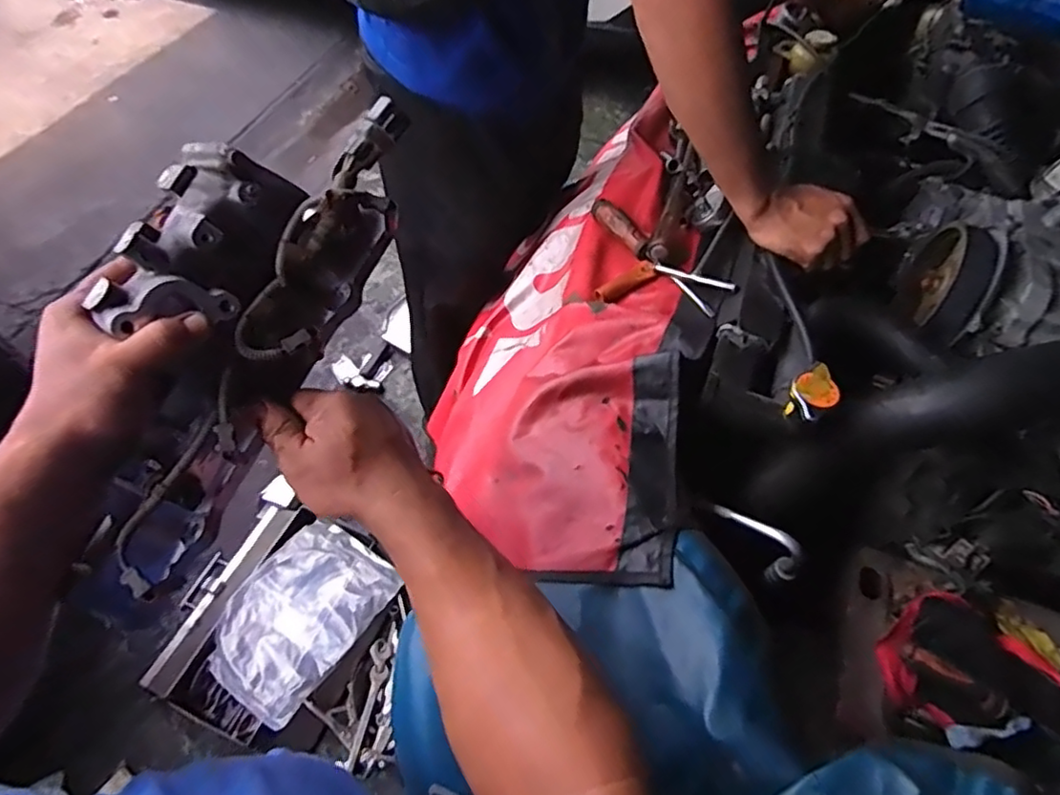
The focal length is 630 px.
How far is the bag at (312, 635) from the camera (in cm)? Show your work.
Edges: (359, 540), (228, 693)
True span ≈ 42.4 cm
Span in pixels = √((359 − 228)² + (693 − 540)²) = 201 px
Distance = focal length × true span / span in pixels = 630 × 42.4 / 201 = 132.9 cm
